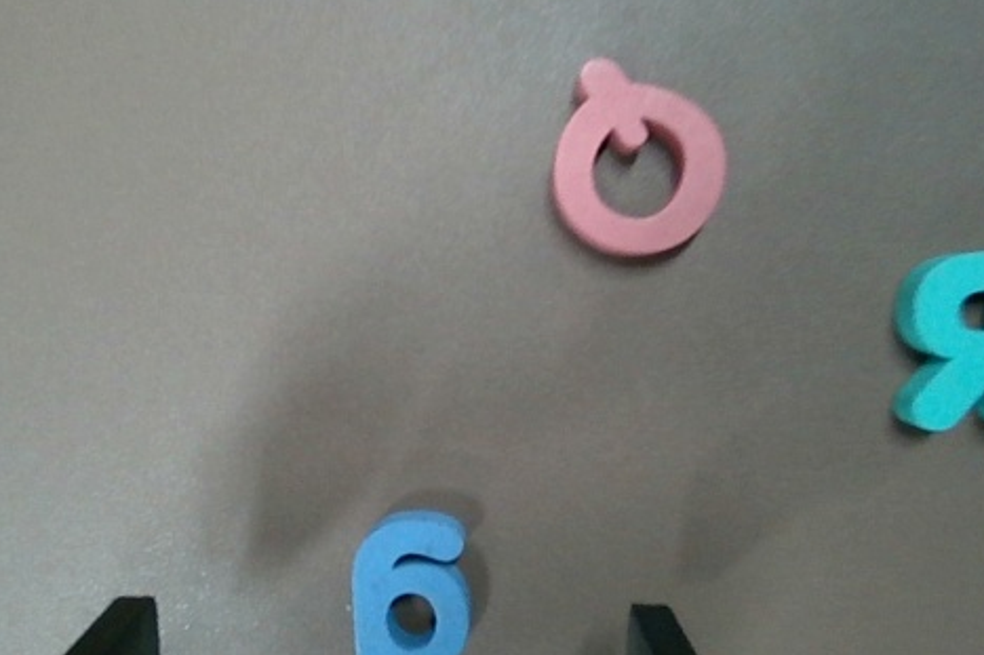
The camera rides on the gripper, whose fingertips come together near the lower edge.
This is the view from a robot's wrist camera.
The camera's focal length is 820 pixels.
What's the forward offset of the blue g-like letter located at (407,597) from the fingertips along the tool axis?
0.8 centimetres
